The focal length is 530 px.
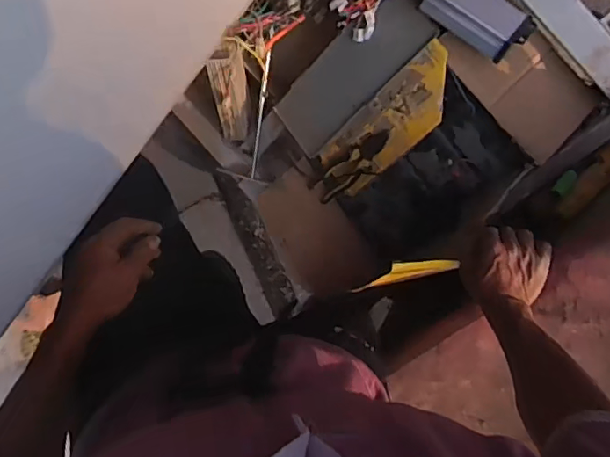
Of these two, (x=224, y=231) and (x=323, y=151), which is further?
(x=224, y=231)

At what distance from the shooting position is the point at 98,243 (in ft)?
1.820

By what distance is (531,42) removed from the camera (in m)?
0.831

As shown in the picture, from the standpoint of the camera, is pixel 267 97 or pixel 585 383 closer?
pixel 585 383

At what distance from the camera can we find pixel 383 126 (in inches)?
36.38

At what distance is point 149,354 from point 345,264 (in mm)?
520

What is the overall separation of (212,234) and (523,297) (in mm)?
996

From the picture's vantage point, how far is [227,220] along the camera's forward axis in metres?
1.570

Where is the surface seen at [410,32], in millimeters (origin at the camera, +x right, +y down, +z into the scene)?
(168, -311, 839)

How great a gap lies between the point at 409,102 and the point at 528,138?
0.651 feet

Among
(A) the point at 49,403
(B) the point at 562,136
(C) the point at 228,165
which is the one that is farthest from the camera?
(C) the point at 228,165

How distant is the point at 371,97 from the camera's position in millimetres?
902

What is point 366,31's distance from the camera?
866 mm

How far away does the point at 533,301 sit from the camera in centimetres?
73.8

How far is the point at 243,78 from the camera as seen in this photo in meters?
0.978

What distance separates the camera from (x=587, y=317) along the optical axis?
71.9cm

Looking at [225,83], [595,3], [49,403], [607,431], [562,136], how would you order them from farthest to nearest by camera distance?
[595,3]
[225,83]
[562,136]
[49,403]
[607,431]

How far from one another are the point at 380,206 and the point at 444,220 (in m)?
0.123

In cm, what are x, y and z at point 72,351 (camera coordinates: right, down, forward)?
(-23.0, 12.2, 52.2)

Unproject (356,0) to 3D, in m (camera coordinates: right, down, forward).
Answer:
(0.084, -0.375, 0.867)

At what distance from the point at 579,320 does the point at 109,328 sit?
617 millimetres

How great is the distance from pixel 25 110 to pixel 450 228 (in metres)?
0.887
